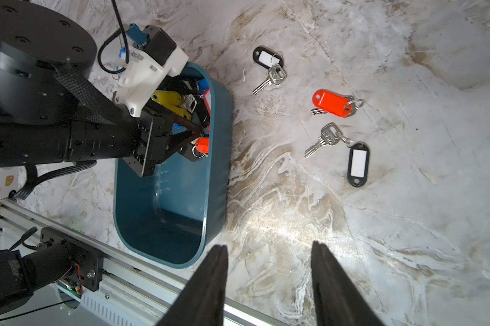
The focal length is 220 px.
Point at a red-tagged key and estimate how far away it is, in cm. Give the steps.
Pixel: (328, 101)
Endpoints: (313, 95), (352, 110)
Size in pixels = sqrt((352 - 313)^2 + (110 - 95)^2) = 42 px
Physical size ≈ 5.0 cm
Distance = focal length * physical size / size in pixels = 220 * 5.0 / 42 = 26.2 cm
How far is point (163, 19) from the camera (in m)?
0.377
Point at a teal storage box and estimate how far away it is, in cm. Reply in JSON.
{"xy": [169, 207], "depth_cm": 36.2}
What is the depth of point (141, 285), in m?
0.386
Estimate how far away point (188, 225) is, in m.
0.346
